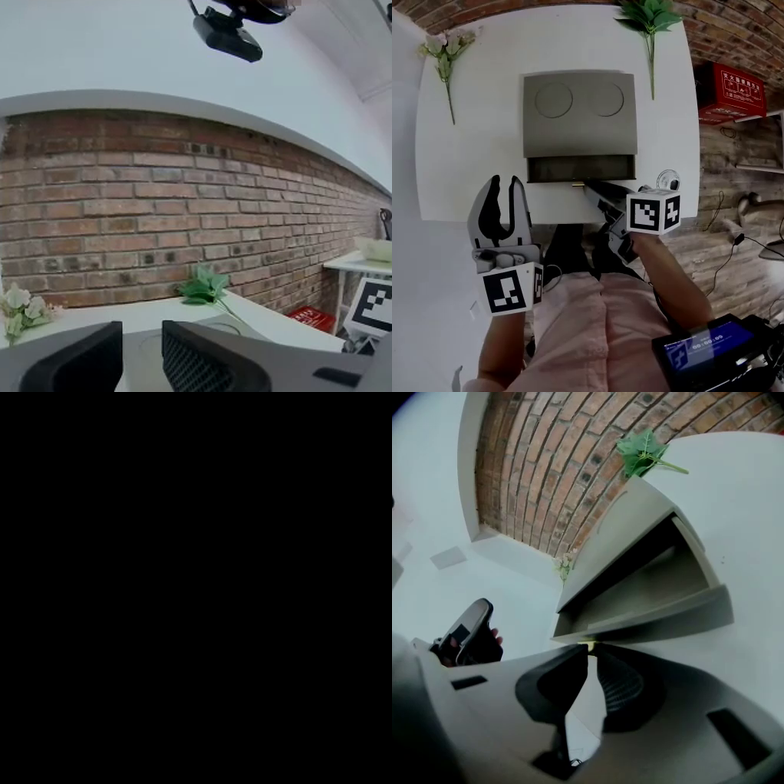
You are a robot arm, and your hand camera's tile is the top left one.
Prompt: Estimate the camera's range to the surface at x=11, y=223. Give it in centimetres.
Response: About 36.0 cm.

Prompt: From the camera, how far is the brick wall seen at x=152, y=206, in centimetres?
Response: About 60.1 cm.

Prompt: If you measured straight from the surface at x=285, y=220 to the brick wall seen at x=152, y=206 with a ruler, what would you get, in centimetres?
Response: About 69.9 cm.

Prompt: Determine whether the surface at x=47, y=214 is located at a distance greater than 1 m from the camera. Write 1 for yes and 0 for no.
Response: 0

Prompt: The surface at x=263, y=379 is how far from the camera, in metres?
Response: About 0.039 m.

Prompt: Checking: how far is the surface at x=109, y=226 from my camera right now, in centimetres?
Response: About 51.5 cm.

